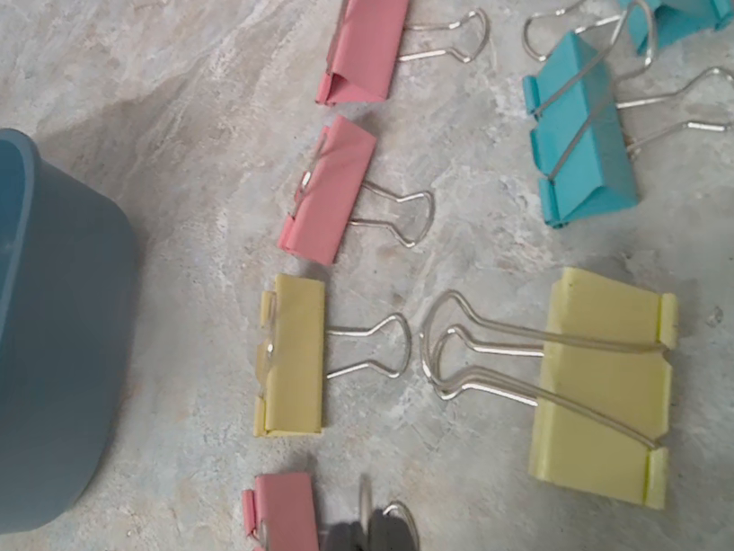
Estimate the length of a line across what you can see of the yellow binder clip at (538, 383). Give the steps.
True size ≈ 7.1 cm
Edge pixels: (426, 376), (670, 392)
Size in pixels = √((670 − 426)² + (392 − 376)²) = 245 px
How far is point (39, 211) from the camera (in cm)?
24.0
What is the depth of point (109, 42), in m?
0.39
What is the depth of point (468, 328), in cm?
19.5
